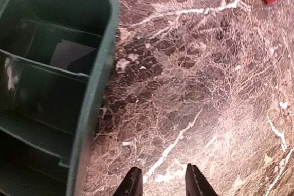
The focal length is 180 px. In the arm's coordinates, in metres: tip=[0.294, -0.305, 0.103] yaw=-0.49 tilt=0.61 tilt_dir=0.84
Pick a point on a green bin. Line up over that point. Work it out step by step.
Green bin: at (88, 110)
Where the gripper would land: (150, 145)
Gap right in the image: about -0.043 m
Gap up in the image: about 0.037 m
Image right, in the arm's axes = (cos(yaw), sin(yaw)) = (cos(-0.49), sin(-0.49)) = (0.882, -0.471)
Image up, in the arm's axes = (-sin(yaw), cos(yaw)) = (0.471, 0.882)
Move = gap right * image right + gap up * image up = -0.043 * (0.882, -0.471) + 0.037 * (0.471, 0.882) = (-0.020, 0.053) m
Target = tip + move = (0.294, -0.305) + (-0.020, 0.053) = (0.274, -0.252) m
Length of the move = sqrt((-0.020)^2 + 0.053^2) = 0.057 m
Lined up already (within 0.02 m)? 0.057 >= 0.02, so no
